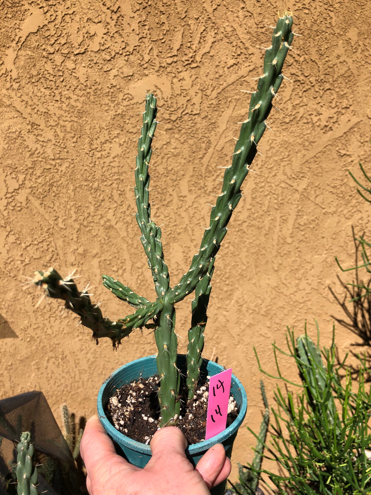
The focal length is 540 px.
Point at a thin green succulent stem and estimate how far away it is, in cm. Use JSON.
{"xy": [240, 158], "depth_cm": 34.4}
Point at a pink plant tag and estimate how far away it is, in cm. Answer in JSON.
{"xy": [218, 403], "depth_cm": 38.2}
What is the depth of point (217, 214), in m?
0.362
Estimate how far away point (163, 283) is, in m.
0.389
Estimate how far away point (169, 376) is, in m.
0.394
